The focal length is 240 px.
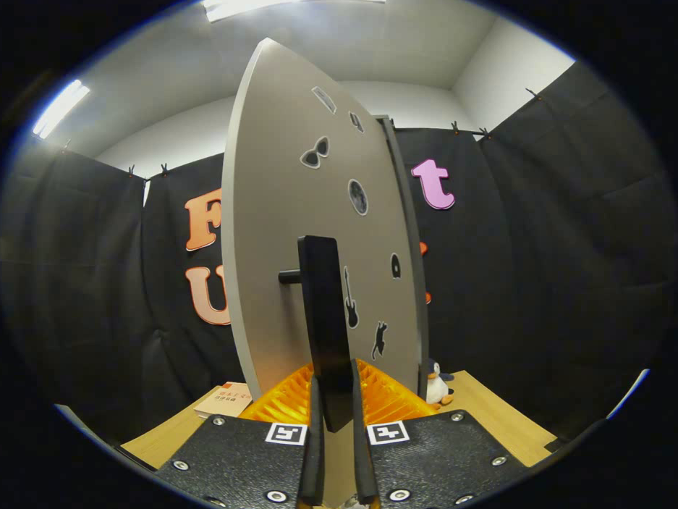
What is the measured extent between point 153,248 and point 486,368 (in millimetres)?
1810

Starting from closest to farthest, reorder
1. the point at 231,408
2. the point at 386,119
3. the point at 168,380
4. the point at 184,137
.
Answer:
the point at 386,119 → the point at 231,408 → the point at 168,380 → the point at 184,137

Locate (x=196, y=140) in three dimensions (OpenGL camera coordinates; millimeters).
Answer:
(-975, 916, -1241)

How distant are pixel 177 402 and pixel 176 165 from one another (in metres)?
1.603

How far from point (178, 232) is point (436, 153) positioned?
1.385m

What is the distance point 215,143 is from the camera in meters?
1.211

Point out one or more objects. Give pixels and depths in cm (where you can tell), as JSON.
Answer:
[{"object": "small penguin toy", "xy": [439, 384], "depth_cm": 61.3}, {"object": "grey shoe cabinet door", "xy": [282, 231]}, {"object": "wooden tabletop", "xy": [493, 421]}, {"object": "tall black bar handle", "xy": [325, 311]}]

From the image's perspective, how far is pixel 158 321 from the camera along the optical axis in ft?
2.925

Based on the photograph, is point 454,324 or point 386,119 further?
point 454,324

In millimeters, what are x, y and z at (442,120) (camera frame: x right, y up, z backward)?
(805, 1199, -1432)

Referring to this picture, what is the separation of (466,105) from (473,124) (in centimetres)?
27.3

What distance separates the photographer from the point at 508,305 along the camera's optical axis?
88.7cm

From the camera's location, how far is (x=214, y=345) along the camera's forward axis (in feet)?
3.021

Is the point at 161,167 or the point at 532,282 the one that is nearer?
the point at 532,282

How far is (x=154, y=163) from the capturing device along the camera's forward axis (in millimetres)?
1185

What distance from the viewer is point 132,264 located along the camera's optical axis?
34.78 inches

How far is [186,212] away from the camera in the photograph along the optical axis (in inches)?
40.03

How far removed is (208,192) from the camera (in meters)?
1.032
